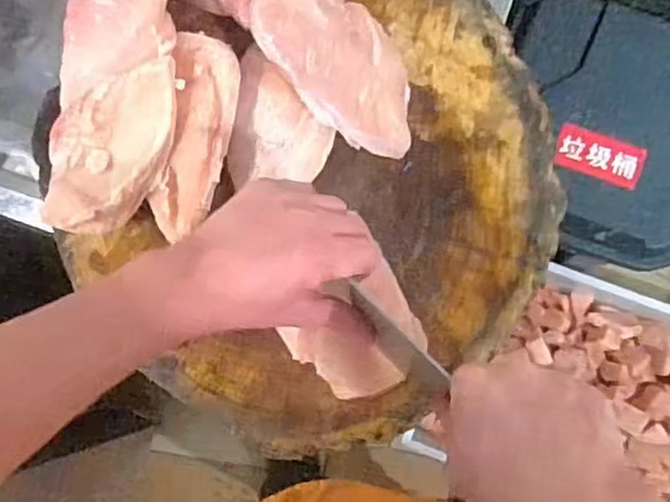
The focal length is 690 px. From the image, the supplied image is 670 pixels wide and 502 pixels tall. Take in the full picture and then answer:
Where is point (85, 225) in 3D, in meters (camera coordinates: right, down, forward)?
(-0.203, -0.020, 0.554)

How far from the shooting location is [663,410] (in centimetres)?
125.2

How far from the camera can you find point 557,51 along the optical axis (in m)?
0.997

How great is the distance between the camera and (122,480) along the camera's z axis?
137.9cm

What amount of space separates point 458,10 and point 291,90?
16.1cm

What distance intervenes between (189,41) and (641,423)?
1.060 metres

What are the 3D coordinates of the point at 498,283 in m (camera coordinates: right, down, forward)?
(0.134, 0.027, 0.566)

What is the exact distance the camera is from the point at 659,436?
1.225 meters

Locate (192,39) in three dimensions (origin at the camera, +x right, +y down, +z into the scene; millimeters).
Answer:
(-112, -165, 546)

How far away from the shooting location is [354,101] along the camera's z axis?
54.9 centimetres

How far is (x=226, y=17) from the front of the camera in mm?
574

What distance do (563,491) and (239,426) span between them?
0.312 m

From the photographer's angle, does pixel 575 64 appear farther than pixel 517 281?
Yes

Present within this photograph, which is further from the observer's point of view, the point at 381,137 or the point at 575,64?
the point at 575,64

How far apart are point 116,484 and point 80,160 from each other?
40.23 inches

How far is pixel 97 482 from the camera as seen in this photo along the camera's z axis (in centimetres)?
132.2

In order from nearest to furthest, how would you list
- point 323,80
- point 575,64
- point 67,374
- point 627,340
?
point 67,374
point 323,80
point 575,64
point 627,340

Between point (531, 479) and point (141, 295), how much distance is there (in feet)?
0.775

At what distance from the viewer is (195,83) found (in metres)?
0.539

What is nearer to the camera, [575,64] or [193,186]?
[193,186]

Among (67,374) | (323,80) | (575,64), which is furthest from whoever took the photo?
(575,64)

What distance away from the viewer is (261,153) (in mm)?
565

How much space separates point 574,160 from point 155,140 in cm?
64.4
